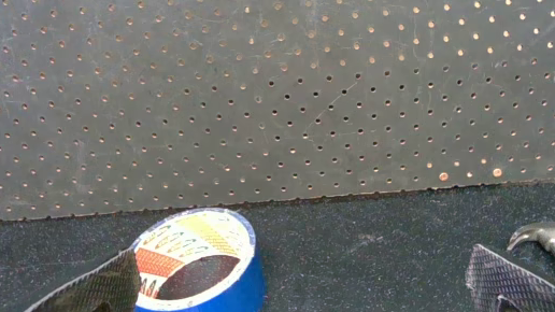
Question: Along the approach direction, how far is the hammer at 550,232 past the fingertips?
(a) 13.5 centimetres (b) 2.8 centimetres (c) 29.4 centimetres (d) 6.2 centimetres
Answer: a

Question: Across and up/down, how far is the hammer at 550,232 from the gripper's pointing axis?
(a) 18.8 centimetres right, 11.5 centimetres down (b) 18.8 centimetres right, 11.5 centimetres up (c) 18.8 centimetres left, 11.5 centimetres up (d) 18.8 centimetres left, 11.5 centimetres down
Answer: a

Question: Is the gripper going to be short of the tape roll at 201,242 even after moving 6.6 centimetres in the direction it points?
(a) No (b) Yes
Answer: b

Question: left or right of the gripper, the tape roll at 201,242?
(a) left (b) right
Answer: a

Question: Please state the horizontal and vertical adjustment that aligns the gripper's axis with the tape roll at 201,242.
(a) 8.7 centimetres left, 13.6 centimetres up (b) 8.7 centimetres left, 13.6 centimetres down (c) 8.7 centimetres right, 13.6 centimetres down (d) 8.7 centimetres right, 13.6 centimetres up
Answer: b

